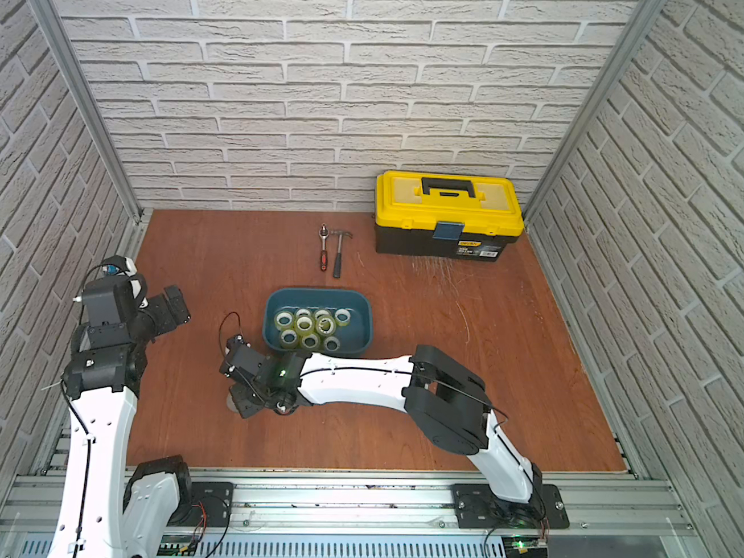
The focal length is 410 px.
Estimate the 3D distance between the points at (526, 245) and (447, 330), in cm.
39.9
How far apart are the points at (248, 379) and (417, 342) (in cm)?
46.1
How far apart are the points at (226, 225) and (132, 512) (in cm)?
77.6
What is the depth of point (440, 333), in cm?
98.8
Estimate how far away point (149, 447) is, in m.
0.824
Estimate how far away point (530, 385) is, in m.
0.907
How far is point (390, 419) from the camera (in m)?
0.861
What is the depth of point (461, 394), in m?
0.539
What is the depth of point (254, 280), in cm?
108.1
